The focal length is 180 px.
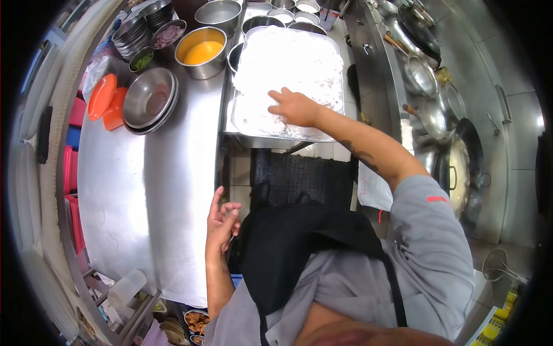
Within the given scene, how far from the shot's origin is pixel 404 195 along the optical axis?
23.5 centimetres

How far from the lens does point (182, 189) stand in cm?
50.9

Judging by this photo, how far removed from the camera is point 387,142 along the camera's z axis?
292mm

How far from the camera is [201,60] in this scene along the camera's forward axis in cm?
48.3

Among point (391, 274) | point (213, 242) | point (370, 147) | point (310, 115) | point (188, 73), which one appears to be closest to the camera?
point (391, 274)

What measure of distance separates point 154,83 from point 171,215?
0.463m

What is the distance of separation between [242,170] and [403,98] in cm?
123.1

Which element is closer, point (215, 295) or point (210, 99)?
point (215, 295)

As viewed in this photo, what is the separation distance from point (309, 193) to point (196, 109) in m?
1.084

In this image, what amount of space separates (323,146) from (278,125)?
1067mm

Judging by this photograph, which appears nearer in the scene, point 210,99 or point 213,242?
point 213,242

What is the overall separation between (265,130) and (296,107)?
130 mm

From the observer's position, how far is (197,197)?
0.515m

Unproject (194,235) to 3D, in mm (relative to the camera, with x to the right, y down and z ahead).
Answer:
(-276, 196, 515)

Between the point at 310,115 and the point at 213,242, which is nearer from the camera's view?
the point at 213,242

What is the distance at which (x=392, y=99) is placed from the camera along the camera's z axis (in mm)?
742

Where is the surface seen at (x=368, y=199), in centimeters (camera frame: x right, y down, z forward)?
(58.0, 14.9, 102.6)

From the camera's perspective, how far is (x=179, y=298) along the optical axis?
50.9 centimetres

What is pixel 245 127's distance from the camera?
520mm

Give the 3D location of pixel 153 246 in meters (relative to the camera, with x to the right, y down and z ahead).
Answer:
(-0.456, 0.254, 0.489)

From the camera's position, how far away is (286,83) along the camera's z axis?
1.486ft

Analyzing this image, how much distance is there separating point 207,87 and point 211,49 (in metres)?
0.145

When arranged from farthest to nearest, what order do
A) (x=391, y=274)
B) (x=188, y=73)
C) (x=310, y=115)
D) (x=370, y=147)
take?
(x=188, y=73) → (x=310, y=115) → (x=370, y=147) → (x=391, y=274)
